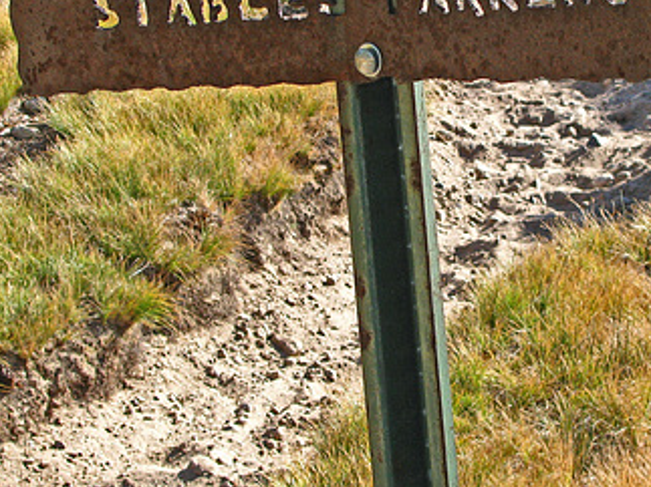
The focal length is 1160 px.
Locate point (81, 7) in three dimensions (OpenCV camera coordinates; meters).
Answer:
(-0.37, -0.36, 1.75)

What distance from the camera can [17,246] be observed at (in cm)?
408

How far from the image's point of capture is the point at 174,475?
3.56m

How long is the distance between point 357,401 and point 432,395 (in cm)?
164

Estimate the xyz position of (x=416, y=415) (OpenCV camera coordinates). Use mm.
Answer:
(139, 263, 1789)

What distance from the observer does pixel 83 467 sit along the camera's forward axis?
3600 mm

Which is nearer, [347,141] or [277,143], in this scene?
[347,141]

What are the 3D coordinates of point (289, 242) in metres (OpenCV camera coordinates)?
(-0.14, -0.01, 4.64)

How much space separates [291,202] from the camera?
4.77 metres

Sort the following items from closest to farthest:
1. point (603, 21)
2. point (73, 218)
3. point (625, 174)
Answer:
point (603, 21), point (73, 218), point (625, 174)

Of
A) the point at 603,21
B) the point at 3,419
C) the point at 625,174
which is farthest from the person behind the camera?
the point at 625,174

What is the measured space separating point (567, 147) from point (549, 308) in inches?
86.5

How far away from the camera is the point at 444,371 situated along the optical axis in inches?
71.0

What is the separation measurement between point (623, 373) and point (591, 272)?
61 centimetres

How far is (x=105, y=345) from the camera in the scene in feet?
12.8

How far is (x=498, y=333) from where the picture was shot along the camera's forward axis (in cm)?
357

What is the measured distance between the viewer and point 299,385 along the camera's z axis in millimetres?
3983

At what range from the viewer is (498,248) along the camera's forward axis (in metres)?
4.62

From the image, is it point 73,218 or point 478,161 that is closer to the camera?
point 73,218

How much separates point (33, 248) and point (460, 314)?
58.9 inches

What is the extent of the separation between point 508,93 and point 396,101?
4671mm

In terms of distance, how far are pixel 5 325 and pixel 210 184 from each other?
1.13 m

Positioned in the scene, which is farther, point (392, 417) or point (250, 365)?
point (250, 365)
